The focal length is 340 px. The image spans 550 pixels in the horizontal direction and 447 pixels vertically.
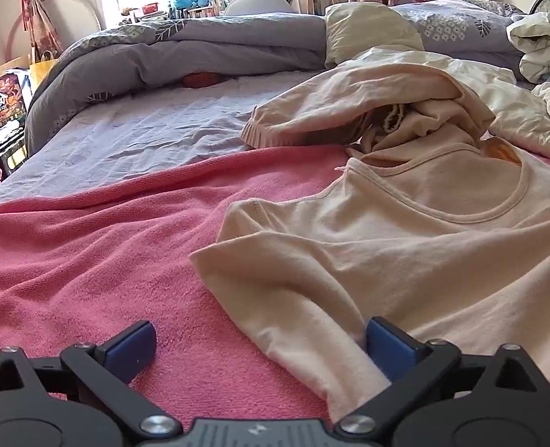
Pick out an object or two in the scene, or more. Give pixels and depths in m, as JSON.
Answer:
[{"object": "beige long-sleeved shirt", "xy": [441, 250], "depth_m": 0.172}, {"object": "pink blanket", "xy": [54, 268], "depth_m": 0.198}, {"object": "grey-lilac quilt", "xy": [191, 50], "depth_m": 0.696}]

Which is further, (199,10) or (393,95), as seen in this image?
(199,10)

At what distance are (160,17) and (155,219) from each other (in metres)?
2.678

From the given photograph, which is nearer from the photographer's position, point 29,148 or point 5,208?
point 5,208

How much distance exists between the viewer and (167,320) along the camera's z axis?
15.6 centimetres

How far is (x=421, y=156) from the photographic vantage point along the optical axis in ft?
0.813

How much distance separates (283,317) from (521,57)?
45.31 inches

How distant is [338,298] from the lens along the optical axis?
149 millimetres

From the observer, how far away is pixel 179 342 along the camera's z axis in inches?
5.68

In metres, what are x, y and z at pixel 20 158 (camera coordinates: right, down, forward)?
(-1.222, -0.338, 1.287)

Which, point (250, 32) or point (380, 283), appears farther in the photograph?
point (250, 32)

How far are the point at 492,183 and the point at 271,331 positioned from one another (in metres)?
0.203

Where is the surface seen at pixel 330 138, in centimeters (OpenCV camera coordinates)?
(5.3, -8.1, 31.6)

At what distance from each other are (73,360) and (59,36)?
7.979 feet

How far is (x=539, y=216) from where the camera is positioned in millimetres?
182

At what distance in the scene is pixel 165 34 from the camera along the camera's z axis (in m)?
0.687

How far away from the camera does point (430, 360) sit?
0.268ft

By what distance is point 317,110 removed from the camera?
30.9 cm
